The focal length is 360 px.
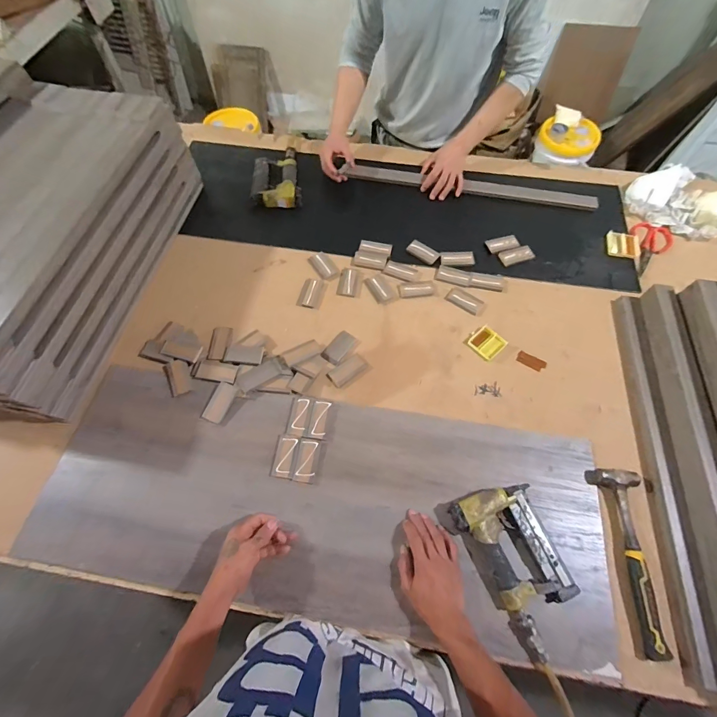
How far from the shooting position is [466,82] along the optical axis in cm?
95.7

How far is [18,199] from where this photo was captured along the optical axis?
69.5 cm

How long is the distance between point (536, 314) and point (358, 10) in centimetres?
89.5

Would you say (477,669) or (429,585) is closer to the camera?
(477,669)

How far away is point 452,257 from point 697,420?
0.601 meters

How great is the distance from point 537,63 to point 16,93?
4.056 feet

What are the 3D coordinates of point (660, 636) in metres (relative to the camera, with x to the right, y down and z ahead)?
(0.470, 0.432, 0.561)

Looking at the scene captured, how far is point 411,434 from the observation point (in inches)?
27.69

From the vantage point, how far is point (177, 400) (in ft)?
2.473

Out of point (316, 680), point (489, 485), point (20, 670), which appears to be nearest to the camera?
point (316, 680)

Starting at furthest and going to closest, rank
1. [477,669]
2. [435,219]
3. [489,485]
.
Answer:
1. [435,219]
2. [489,485]
3. [477,669]

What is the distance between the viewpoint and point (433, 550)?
596 millimetres

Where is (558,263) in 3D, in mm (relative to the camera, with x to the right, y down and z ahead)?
(517, -246, 935)

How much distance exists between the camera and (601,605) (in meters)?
0.596

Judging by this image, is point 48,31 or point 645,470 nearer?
point 645,470

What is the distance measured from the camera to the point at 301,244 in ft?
3.319

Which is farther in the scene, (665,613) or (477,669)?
(665,613)

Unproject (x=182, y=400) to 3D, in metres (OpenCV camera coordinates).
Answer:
(-0.367, 0.088, 0.754)

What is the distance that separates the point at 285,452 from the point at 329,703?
16.61 inches

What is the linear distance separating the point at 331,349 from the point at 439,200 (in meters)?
0.572

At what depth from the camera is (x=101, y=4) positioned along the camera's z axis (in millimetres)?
1903

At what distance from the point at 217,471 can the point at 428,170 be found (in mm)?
976

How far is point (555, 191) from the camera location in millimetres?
1014
